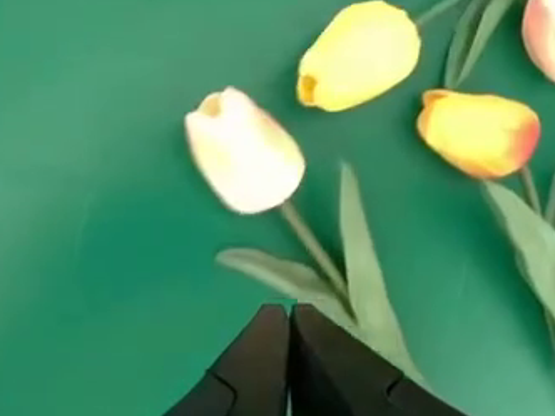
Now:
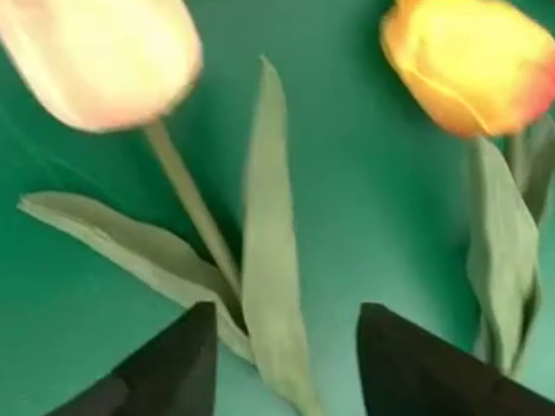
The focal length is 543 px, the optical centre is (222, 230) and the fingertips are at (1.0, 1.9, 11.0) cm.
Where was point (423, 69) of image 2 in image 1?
[445, 143]
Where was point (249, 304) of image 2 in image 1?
[355, 303]
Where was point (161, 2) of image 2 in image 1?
[280, 146]
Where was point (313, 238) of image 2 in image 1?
[398, 258]
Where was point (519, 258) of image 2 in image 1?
[550, 255]
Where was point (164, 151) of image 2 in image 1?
[292, 217]
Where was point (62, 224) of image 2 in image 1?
[240, 266]
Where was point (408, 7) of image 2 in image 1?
[428, 110]
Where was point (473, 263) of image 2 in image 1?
[519, 262]
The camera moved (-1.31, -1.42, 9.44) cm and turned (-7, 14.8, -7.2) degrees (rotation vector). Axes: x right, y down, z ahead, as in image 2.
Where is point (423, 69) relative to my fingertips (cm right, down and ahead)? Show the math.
In image 1: (445, 143)
Lens distortion: small
With the camera's turn undone = (445, 143) rotated by (7, -14.8, 7.2) degrees = (310, 101)
Parallax in x = 310 − 423 = -113 px
Pixels from centre = 310 − 222 = 88 px
Depth = (focal length × move right − pixels from centre × move ahead) ÷ parallax = (543 × (-1.31) − 88 × 9.44) ÷ (-113) = (-711.33 − 830.72) ÷ (-113) = -1542.05 ÷ (-113) = 13.6 cm
Right of the camera = (x − centre x) × depth ÷ focal length = (423 − 222) × 13.6 ÷ 543 = 5.0 cm
Down from the camera = (y − centre y) × depth ÷ focal length = (69 − 230) × 13.6 ÷ 543 = -4.0 cm
From the fingertips = (right, down, depth) − fingertips = (5.0, -4.0, 13.6) − (1.0, 1.9, 11.0) = (4.0, -5.9, 2.6) cm
Is that point where the fingertips would close? no
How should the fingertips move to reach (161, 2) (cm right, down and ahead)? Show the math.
In image 1: (280, 146)
Lens distortion: small
With the camera's turn undone = (280, 146) rotated by (7, -14.8, 7.2) degrees = (154, 75)
Parallax in y = 75 − 2 = 73 px
Pixels from centre = 75 − 230 = -155 px
Depth = (focal length × move down − pixels from centre × move ahead) ÷ parallax = (543 × (-1.42) − (-155) × 9.44) ÷ 73 = (-771.06 − (-1463.2)) ÷ 73 = 692.14 ÷ 73 = 9.5 cm
Right of the camera = (x − centre x) × depth ÷ focal length = (161 − 222) × 9.5 ÷ 543 = -1.1 cm
Down from the camera = (y − centre y) × depth ÷ focal length = (2 − 230) × 9.5 ÷ 543 = -4.0 cm
From the fingertips = (right, down, depth) − fingertips = (-1.1, -4.0, 9.5) − (1.0, 1.9, 11.0) = (-2.1, -5.9, -1.5) cm
Is that point where the fingertips would close? no
